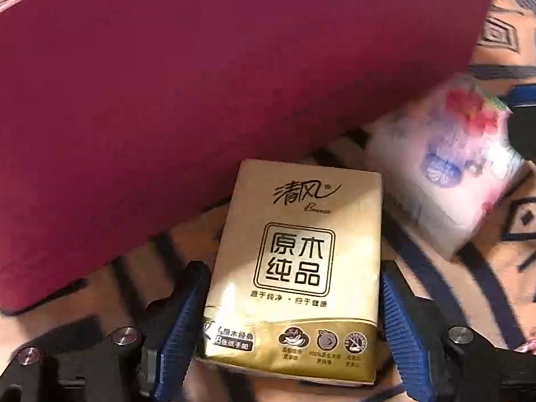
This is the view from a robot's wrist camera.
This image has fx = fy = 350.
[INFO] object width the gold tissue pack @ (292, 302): 5.2 centimeters
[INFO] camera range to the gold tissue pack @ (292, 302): 10.0 centimeters
